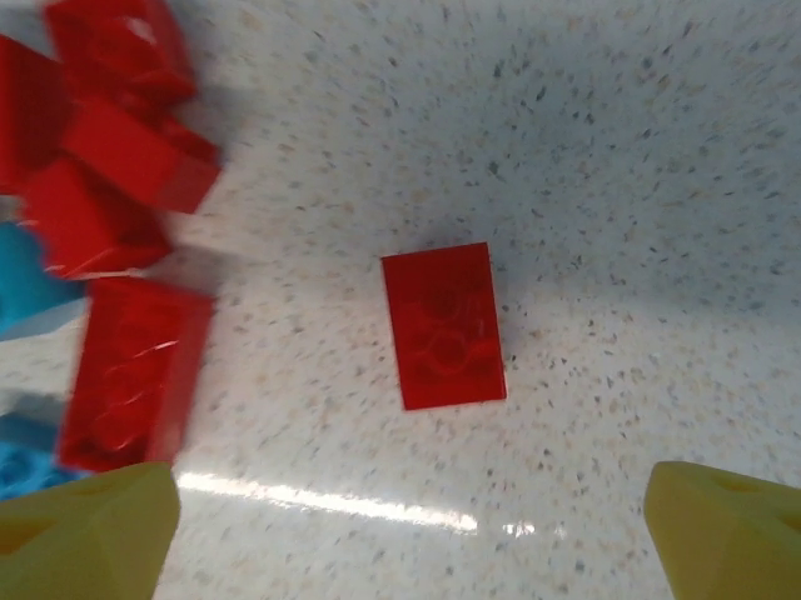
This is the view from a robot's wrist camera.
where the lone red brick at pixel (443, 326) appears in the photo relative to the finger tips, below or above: above
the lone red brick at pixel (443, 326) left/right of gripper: right
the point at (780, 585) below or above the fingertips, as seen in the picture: below
